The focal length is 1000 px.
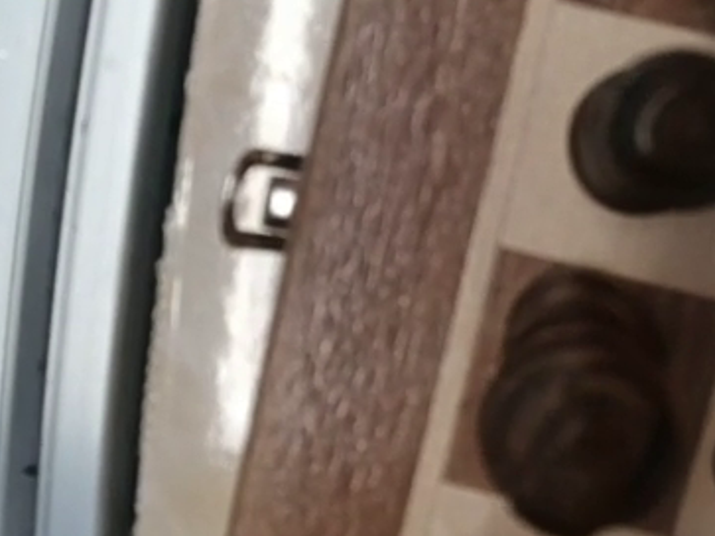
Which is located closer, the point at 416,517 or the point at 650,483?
the point at 650,483

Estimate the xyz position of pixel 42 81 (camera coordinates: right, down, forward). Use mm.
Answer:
(-51, -29, 156)

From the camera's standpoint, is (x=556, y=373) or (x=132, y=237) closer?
(x=556, y=373)

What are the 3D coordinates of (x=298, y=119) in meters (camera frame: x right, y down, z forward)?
(-0.009, -0.022, 0.148)

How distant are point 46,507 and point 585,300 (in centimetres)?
10.4

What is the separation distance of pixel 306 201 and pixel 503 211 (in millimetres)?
25

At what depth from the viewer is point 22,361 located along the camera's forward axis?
16.3 cm

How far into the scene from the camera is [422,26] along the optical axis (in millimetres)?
120

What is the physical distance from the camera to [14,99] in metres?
0.157

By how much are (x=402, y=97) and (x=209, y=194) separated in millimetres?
43

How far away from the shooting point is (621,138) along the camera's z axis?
2.88 inches

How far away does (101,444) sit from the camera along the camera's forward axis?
0.162 meters

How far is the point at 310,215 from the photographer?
12.6 cm

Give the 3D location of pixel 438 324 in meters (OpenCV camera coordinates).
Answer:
(0.010, 0.007, 0.124)

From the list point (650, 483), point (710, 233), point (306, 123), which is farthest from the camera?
point (306, 123)

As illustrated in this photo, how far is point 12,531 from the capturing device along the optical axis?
16.7 centimetres

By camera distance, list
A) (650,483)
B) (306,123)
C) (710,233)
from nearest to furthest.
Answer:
(650,483), (710,233), (306,123)

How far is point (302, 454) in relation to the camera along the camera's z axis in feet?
0.423

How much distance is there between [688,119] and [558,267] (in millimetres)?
51

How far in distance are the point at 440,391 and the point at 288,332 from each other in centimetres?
2.1

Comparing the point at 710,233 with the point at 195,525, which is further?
the point at 195,525

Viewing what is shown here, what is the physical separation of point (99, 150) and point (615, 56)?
0.270 feet

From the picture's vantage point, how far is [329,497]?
12.9cm
